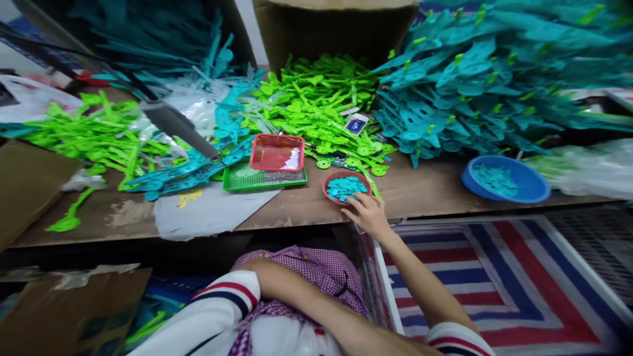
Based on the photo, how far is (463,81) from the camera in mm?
369

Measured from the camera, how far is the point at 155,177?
0.459 metres

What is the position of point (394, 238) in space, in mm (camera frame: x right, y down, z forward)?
(190, 173, 347)

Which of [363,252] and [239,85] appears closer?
[239,85]

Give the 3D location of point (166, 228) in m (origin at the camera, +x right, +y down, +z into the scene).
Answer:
(-0.387, 0.173, 0.420)

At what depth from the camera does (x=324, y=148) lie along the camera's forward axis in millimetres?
506

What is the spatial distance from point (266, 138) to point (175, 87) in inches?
17.01

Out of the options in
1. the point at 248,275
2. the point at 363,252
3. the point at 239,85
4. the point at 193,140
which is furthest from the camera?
the point at 363,252

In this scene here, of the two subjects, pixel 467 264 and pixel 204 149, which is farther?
pixel 467 264

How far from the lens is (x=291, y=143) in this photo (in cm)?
52.1

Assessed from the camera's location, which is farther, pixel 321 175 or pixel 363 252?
pixel 363 252

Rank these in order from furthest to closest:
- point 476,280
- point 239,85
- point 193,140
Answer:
point 476,280
point 239,85
point 193,140

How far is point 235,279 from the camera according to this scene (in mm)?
249

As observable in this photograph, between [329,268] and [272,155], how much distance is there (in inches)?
18.95

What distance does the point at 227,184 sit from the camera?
1.541 ft

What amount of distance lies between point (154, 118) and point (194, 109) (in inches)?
15.46

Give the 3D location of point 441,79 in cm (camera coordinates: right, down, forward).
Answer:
(28.0, -28.1, 32.8)

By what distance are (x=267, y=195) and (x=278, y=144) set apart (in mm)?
222

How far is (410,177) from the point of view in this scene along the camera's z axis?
0.516m

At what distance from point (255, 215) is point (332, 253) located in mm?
288

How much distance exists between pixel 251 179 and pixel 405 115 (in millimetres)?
539

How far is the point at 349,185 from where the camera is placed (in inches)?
18.31

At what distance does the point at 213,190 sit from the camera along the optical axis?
0.485 metres
